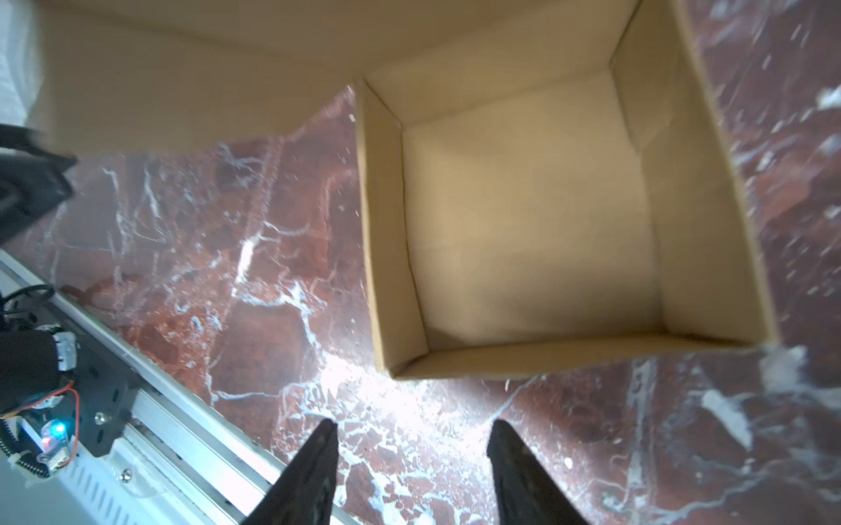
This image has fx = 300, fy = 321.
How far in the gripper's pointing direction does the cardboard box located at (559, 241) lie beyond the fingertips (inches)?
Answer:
about 4.0 inches
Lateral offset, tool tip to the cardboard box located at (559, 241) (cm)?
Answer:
8.7 centimeters right
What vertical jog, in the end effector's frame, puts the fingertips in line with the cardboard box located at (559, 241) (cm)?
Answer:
2.0 centimeters up
